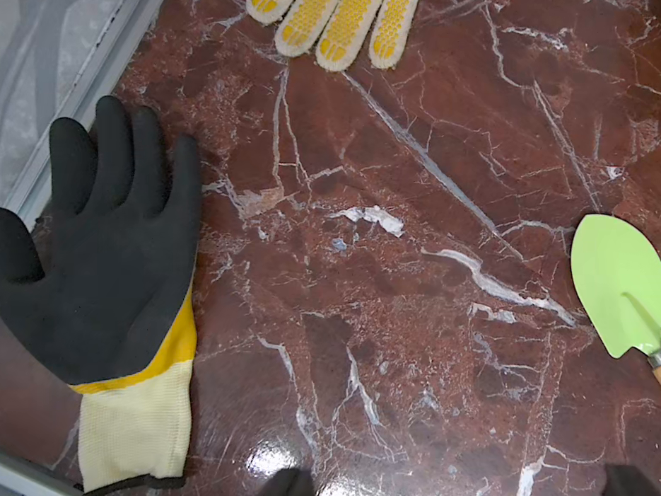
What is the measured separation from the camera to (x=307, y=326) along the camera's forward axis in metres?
0.362

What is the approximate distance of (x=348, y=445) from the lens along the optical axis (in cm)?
35.0

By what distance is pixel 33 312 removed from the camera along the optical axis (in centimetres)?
36.5

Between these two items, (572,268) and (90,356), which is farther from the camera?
(90,356)

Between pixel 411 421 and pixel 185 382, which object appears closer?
pixel 411 421

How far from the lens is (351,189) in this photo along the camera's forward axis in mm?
365

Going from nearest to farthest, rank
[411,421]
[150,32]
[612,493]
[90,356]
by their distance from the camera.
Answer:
1. [612,493]
2. [411,421]
3. [90,356]
4. [150,32]

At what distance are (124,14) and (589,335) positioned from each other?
436 millimetres

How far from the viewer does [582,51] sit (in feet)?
1.119

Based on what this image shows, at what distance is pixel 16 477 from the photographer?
1.269 feet

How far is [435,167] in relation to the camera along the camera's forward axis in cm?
35.5

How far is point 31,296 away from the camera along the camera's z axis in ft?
1.187

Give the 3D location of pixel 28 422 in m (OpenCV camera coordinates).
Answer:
(-0.192, 0.108, 0.391)

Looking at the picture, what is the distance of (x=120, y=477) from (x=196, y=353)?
0.081 metres

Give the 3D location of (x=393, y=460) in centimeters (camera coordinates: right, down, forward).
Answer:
(4.8, 14.1, 34.3)

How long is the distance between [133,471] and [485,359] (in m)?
0.241

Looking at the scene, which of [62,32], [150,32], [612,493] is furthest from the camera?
[62,32]

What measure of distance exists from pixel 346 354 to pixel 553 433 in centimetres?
16.0

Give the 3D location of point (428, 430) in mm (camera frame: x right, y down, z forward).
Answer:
(72, 122, 340)

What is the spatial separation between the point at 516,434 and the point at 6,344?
1.175 ft

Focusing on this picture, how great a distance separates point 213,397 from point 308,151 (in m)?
0.176

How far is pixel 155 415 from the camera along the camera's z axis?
36.3 cm
